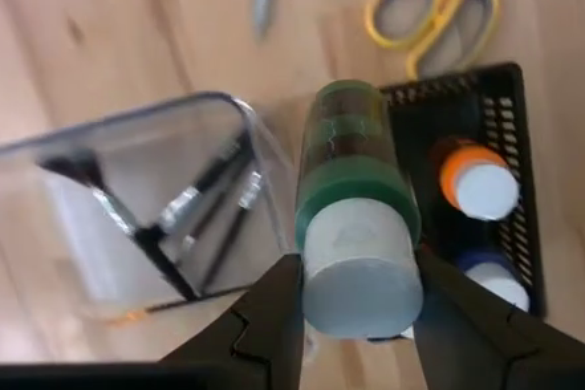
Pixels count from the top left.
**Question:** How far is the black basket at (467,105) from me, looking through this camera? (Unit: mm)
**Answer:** About 277 millimeters

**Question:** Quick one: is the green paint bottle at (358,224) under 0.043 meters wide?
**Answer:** Yes

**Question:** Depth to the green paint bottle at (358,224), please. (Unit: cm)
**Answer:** About 9.4 centimeters

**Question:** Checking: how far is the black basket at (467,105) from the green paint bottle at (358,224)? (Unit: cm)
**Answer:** About 21.2 centimeters

